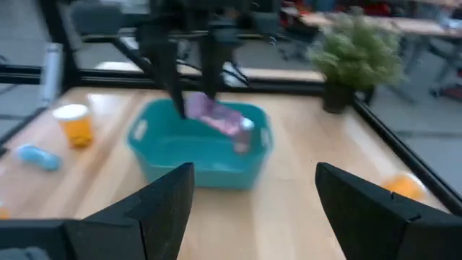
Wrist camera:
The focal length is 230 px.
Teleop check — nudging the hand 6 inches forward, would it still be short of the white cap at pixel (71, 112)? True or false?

true

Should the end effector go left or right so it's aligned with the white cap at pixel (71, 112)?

left

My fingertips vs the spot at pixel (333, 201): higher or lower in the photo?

higher

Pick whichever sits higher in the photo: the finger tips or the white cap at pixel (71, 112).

the white cap at pixel (71, 112)

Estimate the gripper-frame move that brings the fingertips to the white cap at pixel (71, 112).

left: 10.9 inches / down: 2.0 inches / forward: 10.7 inches

